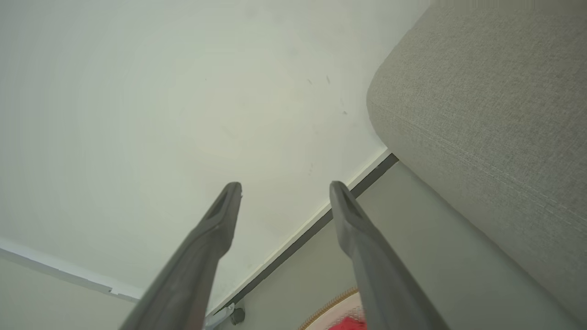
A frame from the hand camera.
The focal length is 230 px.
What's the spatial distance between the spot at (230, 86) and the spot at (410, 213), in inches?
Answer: Roughly 22 inches.
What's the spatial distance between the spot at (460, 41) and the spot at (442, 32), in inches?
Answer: Roughly 2 inches.
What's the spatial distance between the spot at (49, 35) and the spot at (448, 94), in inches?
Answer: Roughly 30 inches.
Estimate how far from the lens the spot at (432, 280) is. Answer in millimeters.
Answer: Roughly 482 millimeters.
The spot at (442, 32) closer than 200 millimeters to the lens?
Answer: No.
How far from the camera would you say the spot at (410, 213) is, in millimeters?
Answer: Roughly 601 millimeters.
